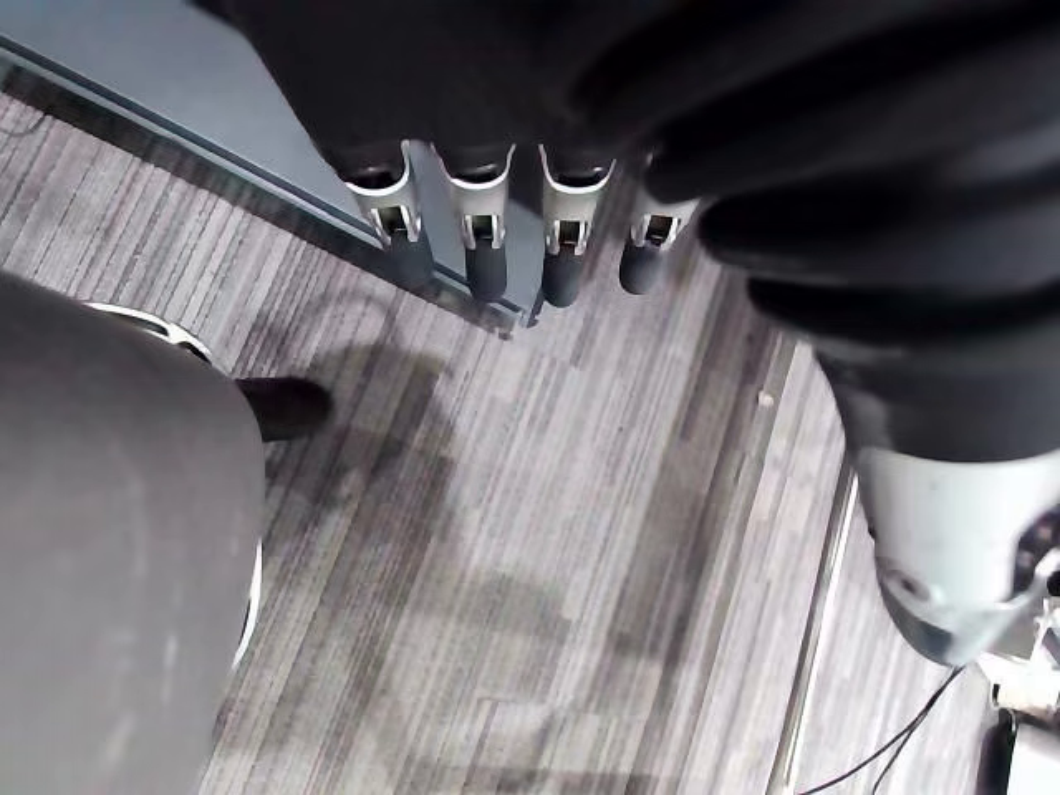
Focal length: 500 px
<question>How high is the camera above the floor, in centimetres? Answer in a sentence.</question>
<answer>It's 62.3 cm up.</answer>
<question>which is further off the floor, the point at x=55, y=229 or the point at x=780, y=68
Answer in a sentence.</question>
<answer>It's the point at x=780, y=68.</answer>
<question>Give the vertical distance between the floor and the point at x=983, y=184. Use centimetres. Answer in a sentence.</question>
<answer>Its height is 59.8 cm.</answer>
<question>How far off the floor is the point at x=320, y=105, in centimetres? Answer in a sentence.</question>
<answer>Its height is 53.8 cm.</answer>
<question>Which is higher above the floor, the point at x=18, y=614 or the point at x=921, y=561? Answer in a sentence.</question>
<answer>The point at x=921, y=561 is higher.</answer>
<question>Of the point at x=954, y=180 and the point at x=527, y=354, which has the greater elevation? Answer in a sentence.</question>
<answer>It's the point at x=954, y=180.</answer>
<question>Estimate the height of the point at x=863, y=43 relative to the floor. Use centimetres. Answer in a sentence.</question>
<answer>Its height is 59.4 cm.</answer>
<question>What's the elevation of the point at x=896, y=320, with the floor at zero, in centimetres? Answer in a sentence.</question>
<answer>Its height is 58.6 cm.</answer>
